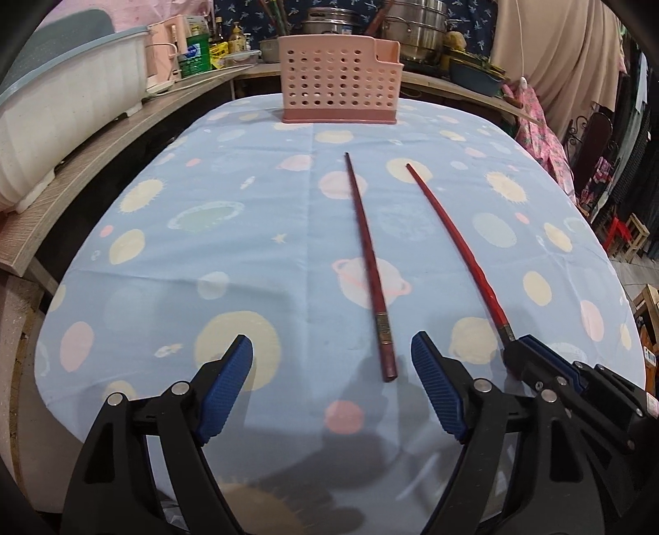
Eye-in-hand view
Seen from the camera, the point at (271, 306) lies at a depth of 15.4 cm.
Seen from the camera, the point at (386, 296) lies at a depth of 15.9 cm.
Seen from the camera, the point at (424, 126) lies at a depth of 36.1 cm.
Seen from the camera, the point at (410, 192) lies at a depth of 23.1 cm.
